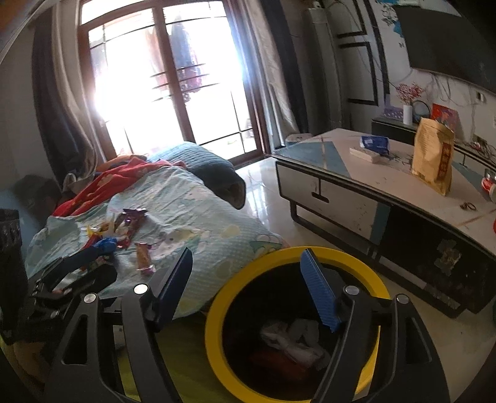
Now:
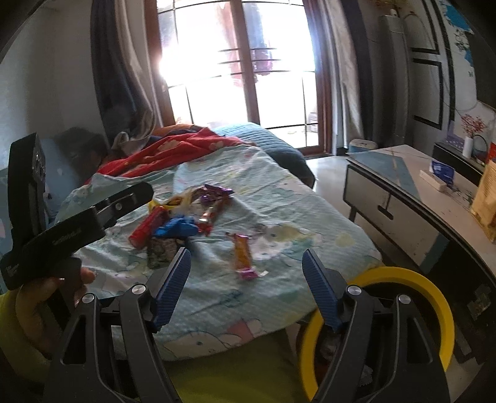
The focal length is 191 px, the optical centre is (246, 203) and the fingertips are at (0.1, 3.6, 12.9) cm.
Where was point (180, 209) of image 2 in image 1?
[108, 232]
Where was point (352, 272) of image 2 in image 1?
[237, 257]
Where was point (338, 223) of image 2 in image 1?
[227, 217]
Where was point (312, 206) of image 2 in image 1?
[206, 209]
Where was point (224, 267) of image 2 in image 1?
[134, 270]
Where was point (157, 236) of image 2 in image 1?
[92, 257]
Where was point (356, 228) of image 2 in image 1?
[245, 219]
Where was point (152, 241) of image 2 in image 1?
[90, 261]
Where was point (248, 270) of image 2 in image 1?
[146, 268]
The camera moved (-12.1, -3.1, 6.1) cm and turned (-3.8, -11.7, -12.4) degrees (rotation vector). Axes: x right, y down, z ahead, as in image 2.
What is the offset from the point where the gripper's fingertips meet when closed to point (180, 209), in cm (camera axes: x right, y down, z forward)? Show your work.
Match in image 1: (108, 232)
Lens distortion: too large to triangulate
Estimated depth: about 35.2 cm
Right of the camera: about -12.7 cm
Down from the camera: about 1.0 cm
From the fingertips = (right, down, depth) - fingertips = (-12.7, 1.0, 35.2) - (0.1, 3.6, 12.9) = (-12.8, -2.6, 22.3) cm
Would closing now pinch that exact spot? no
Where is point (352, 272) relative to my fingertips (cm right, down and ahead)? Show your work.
Match in image 1: (237, 257)
Lens distortion: too large to triangulate
Estimated depth: about 22.6 cm
Right of the camera: about 14.9 cm
Down from the camera: about 9.6 cm
From the fingertips = (right, down, depth) - fingertips = (14.9, 9.6, 22.6) - (0.1, 3.6, 12.9) = (14.8, 6.0, 9.7) cm
Would closing now pinch that exact spot? no
